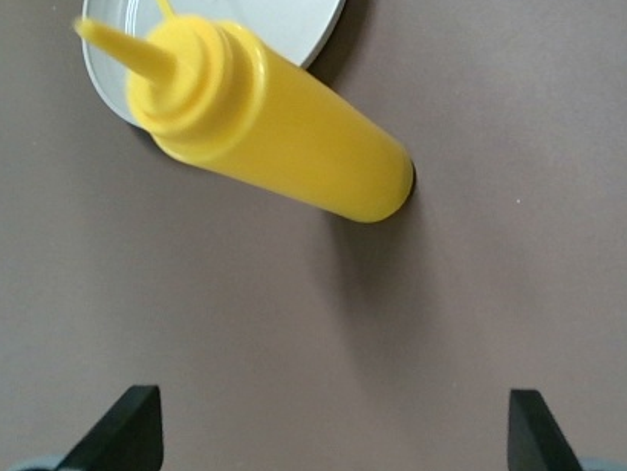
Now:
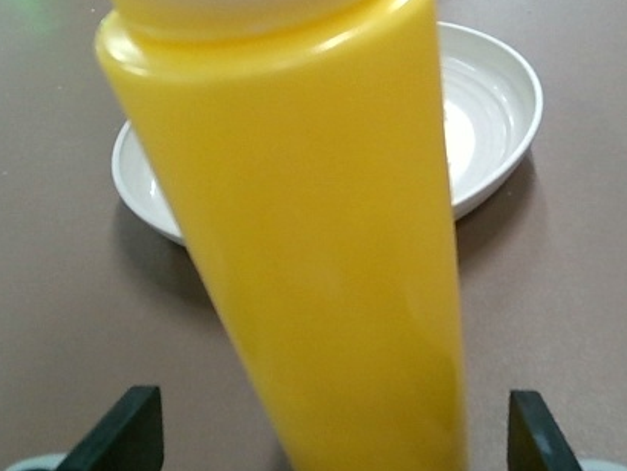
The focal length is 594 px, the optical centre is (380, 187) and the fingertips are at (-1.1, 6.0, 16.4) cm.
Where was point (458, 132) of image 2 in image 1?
out of view
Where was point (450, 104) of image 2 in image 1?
out of view
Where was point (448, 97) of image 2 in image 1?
out of view
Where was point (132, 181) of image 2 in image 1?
[109, 89]
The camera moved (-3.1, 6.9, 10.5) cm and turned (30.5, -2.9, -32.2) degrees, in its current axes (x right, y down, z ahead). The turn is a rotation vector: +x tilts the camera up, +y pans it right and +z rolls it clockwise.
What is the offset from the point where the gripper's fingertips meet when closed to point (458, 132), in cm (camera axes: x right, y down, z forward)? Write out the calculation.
Same point in image 1: out of view, so can't triangulate
Estimated depth ~ 27.9 cm
Right of the camera = (x - centre x) * depth / focal length = (458 - 380) * 27.9 / 594 = 3.7 cm
Down from the camera = (y - centre y) * depth / focal length = (132 - 187) * 27.9 / 594 = -2.6 cm
Offset = (right, down, depth) - fingertips = (3.7, -2.6, 27.9) - (-1.1, 6.0, 16.4) = (4.8, -8.6, 11.5) cm
Between the fingers? no
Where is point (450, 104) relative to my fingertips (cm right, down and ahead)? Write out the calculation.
Same point in image 1: out of view, so can't triangulate
Estimated depth ~ 30.1 cm
Right of the camera = (x - centre x) * depth / focal length = (450 - 380) * 30.1 / 594 = 3.5 cm
Down from the camera = (y - centre y) * depth / focal length = (104 - 187) * 30.1 / 594 = -4.2 cm
Offset = (right, down, depth) - fingertips = (3.5, -4.2, 30.1) - (-1.1, 6.0, 16.4) = (4.6, -10.2, 13.7) cm
Between the fingers? no
